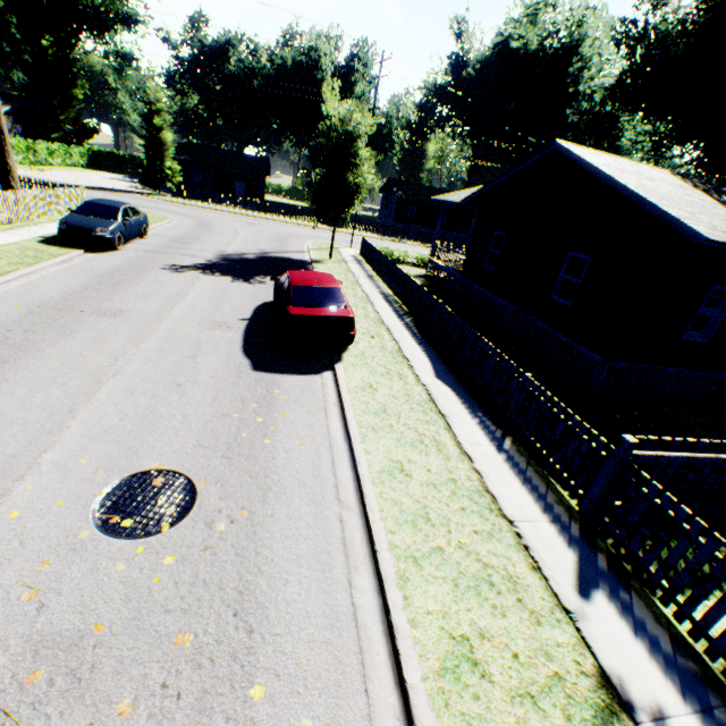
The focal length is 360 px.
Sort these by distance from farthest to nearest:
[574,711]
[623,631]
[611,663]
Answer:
[623,631]
[611,663]
[574,711]

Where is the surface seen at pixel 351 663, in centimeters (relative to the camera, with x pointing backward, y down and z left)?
(-346, 286, 11)

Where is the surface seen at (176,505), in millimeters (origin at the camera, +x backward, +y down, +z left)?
(-4637, 1818, 2384)

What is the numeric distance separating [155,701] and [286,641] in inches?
43.3

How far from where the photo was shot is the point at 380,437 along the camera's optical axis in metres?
6.59

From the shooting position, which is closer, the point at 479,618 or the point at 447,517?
the point at 479,618

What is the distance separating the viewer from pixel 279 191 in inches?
2933

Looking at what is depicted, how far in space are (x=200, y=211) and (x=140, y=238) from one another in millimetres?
15165

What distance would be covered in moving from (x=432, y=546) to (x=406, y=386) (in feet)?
14.2

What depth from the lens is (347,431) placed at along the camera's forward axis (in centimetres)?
670

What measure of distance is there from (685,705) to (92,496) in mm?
6839

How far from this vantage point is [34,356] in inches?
276

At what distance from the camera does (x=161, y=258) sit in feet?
49.8

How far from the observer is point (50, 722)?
274cm

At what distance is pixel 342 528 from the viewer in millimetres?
4816

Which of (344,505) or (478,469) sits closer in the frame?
(344,505)

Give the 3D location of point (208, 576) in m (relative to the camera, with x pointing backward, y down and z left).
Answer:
(-3.92, 2.31, 1.67)

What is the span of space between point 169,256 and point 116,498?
44.9ft

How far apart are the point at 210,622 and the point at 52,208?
22.6m

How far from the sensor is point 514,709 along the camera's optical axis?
10.7ft

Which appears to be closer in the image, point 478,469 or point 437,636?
point 437,636

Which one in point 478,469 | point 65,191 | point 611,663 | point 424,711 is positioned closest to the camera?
point 424,711

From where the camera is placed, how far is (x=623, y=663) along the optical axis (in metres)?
3.82
